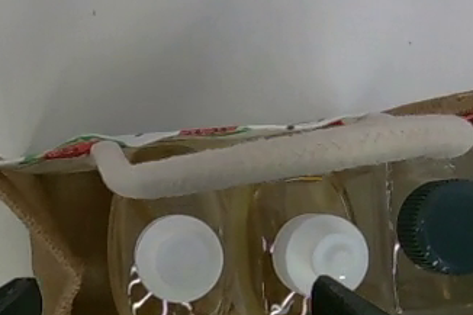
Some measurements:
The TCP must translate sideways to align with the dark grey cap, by 10.0 cm right.
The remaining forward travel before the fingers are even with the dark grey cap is 4.7 cm.
